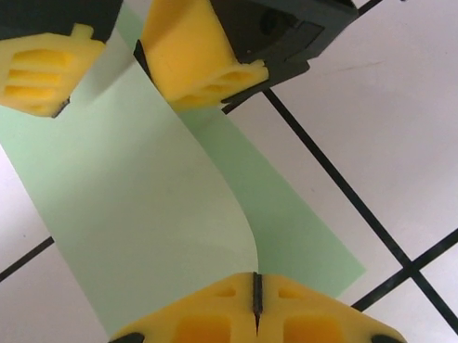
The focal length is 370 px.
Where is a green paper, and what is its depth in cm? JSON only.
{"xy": [146, 222], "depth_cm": 16.4}
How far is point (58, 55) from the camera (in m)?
0.077
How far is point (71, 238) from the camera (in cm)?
17.0
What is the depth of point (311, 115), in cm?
16.2
